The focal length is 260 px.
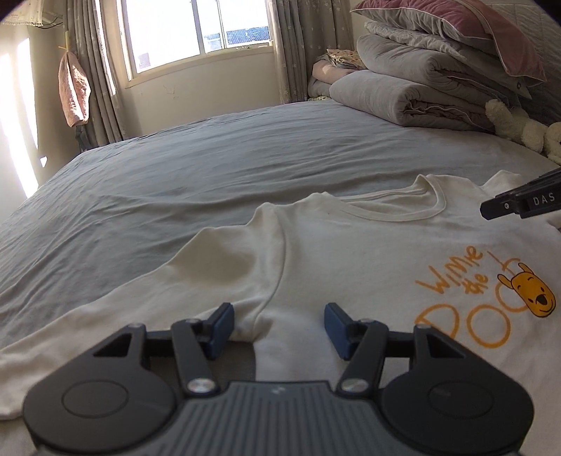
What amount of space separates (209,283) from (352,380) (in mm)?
159

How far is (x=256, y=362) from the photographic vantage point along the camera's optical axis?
0.431 ft

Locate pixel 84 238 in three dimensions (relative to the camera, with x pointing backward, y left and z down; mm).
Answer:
(-302, 279, -14)

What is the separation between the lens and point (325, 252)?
0.684 feet

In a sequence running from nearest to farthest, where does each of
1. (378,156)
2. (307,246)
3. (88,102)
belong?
1. (307,246)
2. (378,156)
3. (88,102)

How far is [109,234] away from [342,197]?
0.300m

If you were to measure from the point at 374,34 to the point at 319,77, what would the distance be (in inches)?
39.60

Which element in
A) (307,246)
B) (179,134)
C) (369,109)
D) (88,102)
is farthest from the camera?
(88,102)

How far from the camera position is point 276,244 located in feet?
0.710

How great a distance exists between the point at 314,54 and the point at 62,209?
2232mm

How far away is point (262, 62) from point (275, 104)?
1.364ft

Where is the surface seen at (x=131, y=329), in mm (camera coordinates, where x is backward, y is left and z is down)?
(-85, 56, 31)

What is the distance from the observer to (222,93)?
196.6 cm

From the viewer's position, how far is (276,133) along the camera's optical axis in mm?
614

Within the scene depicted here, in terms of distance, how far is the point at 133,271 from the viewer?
0.228m

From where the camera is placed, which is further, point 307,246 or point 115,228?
point 115,228

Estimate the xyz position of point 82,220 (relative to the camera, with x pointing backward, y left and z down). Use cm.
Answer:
(-35.5, 33.6, -4.7)

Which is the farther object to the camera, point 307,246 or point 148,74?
point 148,74

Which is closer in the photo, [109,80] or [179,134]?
[179,134]

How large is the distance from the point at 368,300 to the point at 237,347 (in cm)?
8.9

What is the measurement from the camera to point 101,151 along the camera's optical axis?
1.032m

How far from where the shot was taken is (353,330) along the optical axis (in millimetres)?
103

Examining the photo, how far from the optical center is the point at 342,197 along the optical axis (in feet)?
0.948
